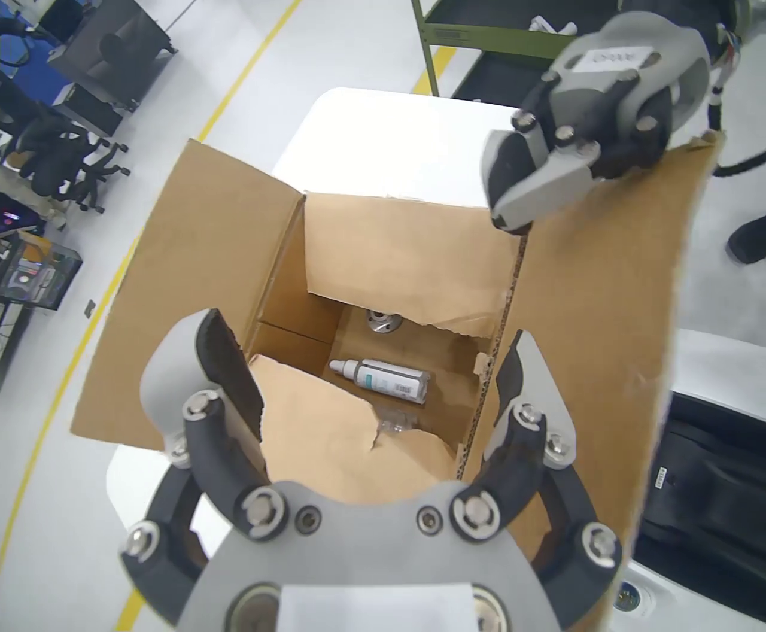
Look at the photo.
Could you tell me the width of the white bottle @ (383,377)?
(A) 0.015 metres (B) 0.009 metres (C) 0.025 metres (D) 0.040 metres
D
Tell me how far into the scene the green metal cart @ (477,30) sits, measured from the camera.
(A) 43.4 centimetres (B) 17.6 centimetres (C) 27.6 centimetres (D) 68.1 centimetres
D
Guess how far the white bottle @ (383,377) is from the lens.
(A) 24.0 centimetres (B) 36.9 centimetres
B
